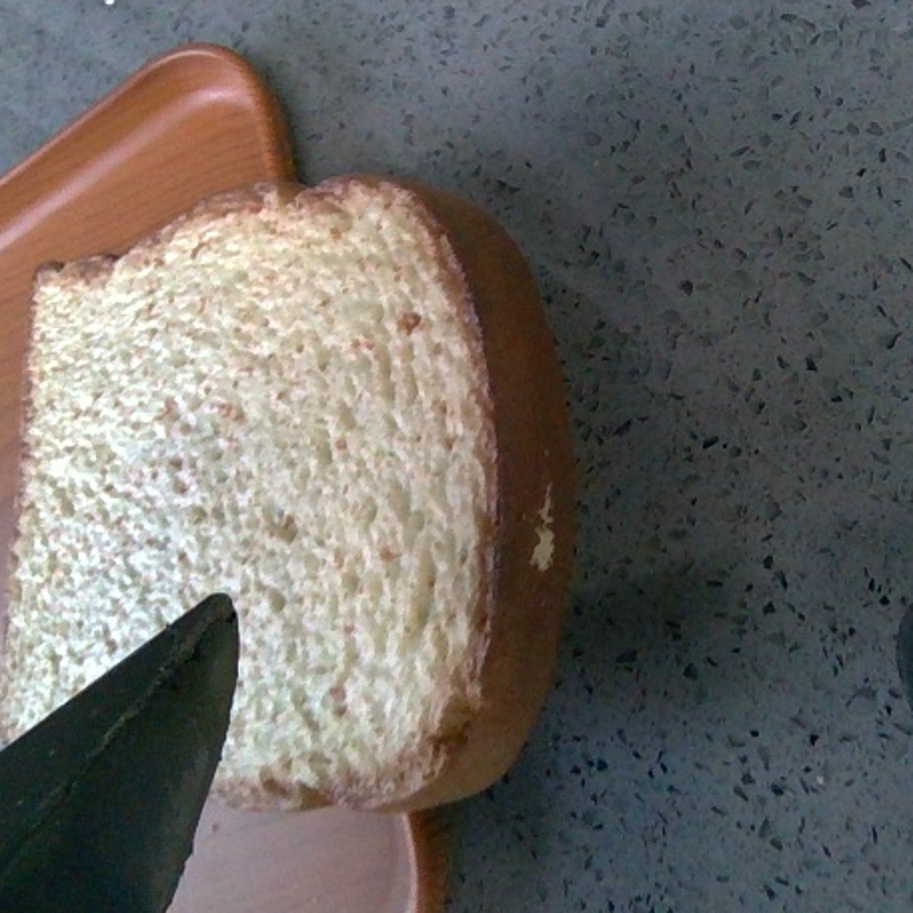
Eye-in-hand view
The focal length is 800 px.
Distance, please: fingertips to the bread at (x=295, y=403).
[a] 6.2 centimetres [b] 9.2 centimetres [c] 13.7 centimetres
a
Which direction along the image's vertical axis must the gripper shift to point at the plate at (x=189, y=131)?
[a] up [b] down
a
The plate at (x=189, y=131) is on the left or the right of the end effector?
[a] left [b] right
a
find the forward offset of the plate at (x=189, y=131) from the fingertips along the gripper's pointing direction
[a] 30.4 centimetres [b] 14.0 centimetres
b
